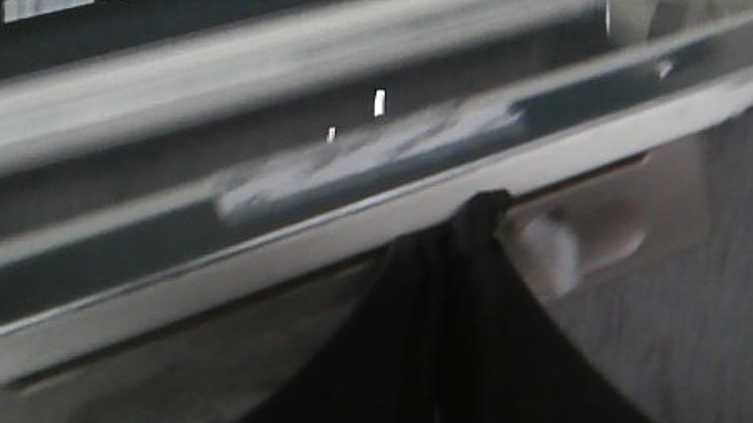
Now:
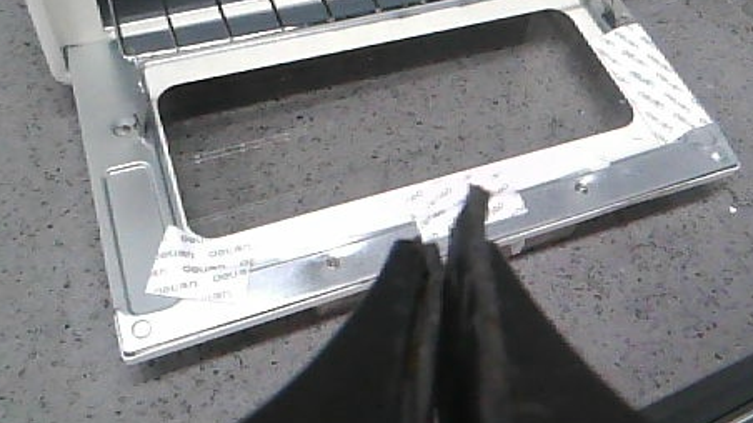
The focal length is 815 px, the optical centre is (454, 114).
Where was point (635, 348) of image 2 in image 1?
out of view
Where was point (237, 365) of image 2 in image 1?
out of view
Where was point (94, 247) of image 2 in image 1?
out of view
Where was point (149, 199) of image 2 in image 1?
out of view
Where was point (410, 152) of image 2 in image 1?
hidden
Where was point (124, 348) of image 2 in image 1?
out of view
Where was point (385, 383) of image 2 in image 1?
on the gripper
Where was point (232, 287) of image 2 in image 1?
out of view
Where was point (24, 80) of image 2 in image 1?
out of view
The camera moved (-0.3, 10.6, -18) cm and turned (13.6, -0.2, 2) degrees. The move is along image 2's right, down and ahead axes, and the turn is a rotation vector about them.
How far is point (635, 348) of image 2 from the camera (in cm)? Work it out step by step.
In image 1: out of view, so can't triangulate
Depth by eye: about 36.1 cm
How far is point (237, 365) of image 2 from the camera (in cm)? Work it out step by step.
In image 1: out of view, so can't triangulate
Depth by eye: about 33.7 cm
